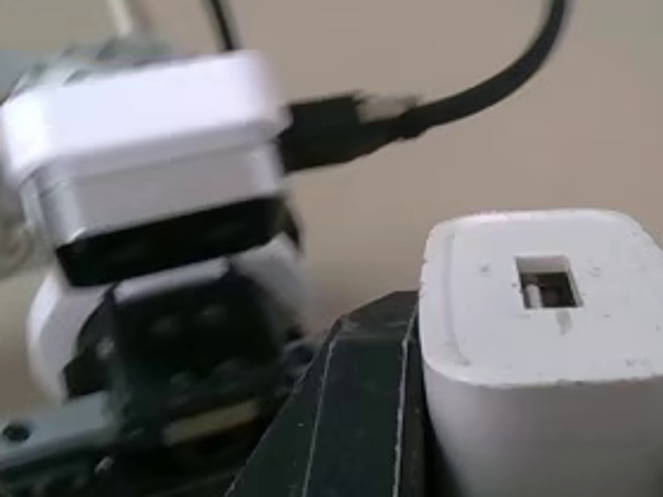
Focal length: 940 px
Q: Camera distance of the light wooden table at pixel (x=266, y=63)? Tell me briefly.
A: No light wooden table in view, so I can't say.
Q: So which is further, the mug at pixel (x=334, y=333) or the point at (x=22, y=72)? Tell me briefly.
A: I can't answer that: there isn't a mug in the photo.
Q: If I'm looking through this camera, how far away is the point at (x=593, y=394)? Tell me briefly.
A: 66 millimetres, roughly.
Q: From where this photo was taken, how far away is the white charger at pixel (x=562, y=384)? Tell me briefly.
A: 66 millimetres from the camera.
